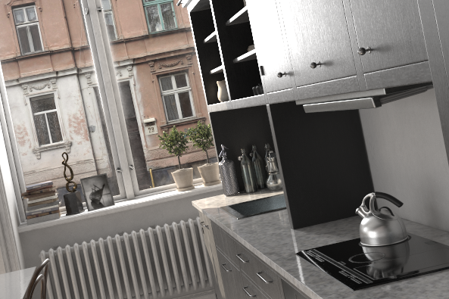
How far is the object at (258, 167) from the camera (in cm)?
459.6
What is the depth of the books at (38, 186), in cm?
523.9
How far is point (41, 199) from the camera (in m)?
5.225
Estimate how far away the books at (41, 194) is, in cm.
523.1
